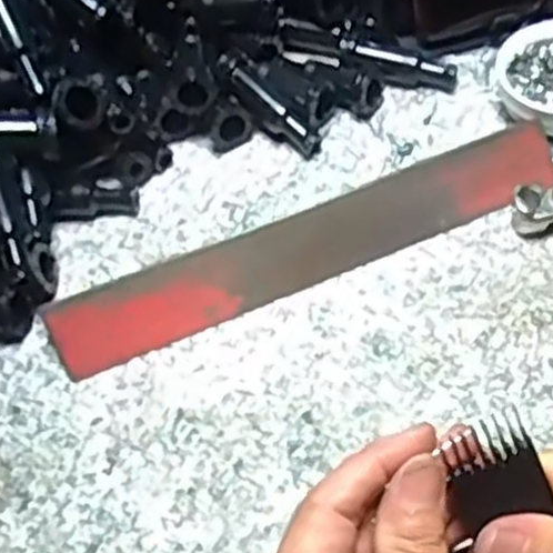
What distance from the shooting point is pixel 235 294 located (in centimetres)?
44.0

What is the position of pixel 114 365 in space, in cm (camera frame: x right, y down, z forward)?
(-7.4, 4.3, 42.7)

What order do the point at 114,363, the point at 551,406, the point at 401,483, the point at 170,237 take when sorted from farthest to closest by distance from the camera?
the point at 170,237, the point at 114,363, the point at 551,406, the point at 401,483

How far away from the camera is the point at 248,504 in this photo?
14.59 inches

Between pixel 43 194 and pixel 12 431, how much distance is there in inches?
4.80

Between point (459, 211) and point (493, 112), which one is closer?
point (459, 211)

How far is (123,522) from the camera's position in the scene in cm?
37.6

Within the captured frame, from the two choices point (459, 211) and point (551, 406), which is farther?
point (459, 211)

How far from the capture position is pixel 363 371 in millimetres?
404

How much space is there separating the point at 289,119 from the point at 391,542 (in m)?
0.302

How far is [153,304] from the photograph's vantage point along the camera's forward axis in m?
0.432

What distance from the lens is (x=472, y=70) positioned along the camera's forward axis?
528 mm

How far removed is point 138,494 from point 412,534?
17.2 centimetres

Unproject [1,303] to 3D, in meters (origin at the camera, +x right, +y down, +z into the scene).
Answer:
(-0.123, 0.014, 0.433)

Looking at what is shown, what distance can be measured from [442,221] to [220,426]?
15.4 cm

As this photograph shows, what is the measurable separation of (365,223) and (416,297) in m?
0.047

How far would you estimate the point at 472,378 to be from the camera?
0.394m

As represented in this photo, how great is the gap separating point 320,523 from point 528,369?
0.187 m

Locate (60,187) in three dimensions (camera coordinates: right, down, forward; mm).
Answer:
(-107, -43, 486)

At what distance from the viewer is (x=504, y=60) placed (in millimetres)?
504

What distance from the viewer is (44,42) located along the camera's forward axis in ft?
1.614

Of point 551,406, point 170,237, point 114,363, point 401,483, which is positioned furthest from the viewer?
point 170,237
